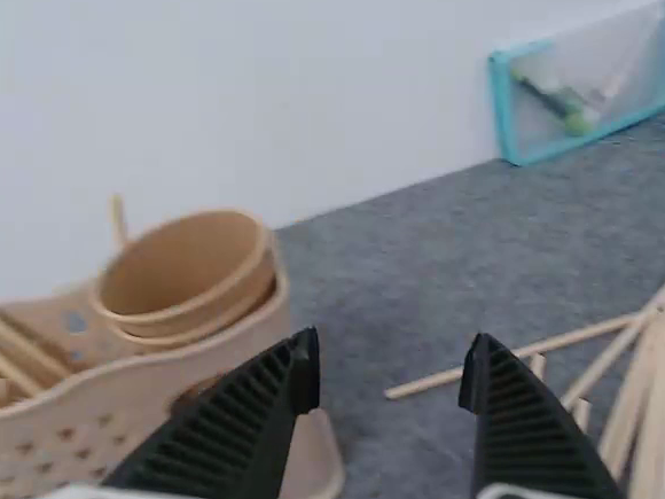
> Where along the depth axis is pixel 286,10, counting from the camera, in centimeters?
About 45.8 centimeters
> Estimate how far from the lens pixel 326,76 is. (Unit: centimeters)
About 50.1 centimeters
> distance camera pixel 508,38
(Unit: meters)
About 0.525 meters
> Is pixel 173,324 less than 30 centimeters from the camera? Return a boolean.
True
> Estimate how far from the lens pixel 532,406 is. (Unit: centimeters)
About 9.4 centimeters
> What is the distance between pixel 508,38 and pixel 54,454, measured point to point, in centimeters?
About 52.2 centimeters
